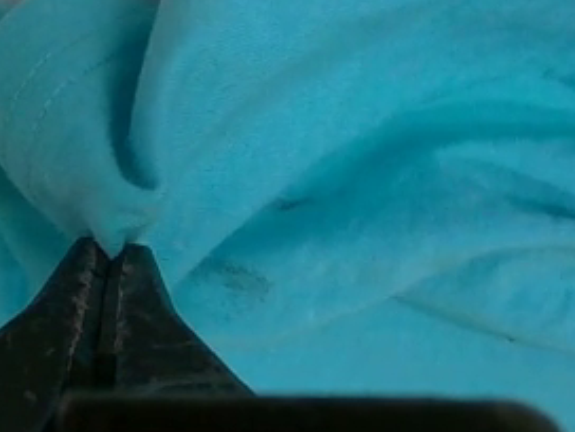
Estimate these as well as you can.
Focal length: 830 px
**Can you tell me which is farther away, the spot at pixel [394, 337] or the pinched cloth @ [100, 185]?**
The spot at pixel [394, 337]

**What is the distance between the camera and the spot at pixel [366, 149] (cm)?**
Approximately 19.6 cm

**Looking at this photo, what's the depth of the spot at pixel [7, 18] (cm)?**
Approximately 15.9 cm

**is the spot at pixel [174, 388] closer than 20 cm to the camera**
Yes

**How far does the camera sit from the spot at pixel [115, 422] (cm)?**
Approximately 3.4 cm

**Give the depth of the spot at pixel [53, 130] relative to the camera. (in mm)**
Approximately 154 mm

